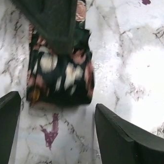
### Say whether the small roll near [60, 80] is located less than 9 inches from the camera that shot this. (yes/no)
Yes.

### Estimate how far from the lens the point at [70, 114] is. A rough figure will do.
6 inches.

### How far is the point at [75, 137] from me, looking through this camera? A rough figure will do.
6 inches.

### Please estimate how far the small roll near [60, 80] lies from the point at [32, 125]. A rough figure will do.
2 inches.

